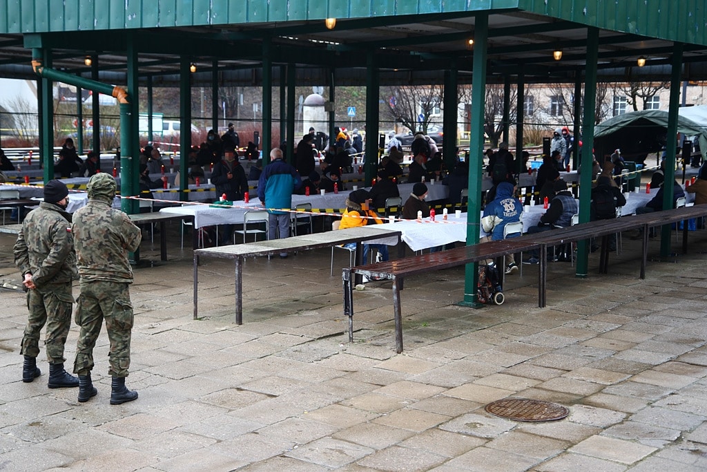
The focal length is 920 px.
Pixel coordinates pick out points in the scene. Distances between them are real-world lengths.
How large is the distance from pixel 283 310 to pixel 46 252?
12.7 feet

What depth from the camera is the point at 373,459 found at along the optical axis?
6.17 metres

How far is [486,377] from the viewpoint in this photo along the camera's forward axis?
8.23 meters

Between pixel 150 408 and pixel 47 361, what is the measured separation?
5.68ft

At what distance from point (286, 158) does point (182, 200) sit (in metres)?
6.21

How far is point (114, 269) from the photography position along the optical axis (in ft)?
23.8

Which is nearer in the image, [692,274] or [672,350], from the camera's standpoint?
[672,350]

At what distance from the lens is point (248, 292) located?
12.1 m

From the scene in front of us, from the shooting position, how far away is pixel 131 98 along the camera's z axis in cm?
1362

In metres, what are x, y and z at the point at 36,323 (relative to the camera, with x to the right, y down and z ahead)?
(-2.69, 0.74, 7.81)

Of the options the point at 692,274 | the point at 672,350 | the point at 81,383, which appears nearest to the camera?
the point at 81,383

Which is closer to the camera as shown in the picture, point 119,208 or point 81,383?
point 81,383

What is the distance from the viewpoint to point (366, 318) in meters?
10.6

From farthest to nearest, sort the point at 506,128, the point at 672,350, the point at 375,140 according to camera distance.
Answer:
the point at 506,128, the point at 375,140, the point at 672,350

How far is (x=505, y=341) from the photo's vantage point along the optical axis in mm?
9602

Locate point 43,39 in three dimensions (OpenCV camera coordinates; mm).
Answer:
(-4772, -3022, 14180)

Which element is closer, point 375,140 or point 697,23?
point 697,23

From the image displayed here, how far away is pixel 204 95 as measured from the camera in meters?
65.8

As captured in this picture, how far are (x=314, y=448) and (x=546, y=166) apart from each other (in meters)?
12.7

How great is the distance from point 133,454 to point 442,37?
1030 cm

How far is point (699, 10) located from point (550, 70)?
11.0 m

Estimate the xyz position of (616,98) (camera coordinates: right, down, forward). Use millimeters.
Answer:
(13813, -7205, 48250)

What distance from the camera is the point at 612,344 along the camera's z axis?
375 inches
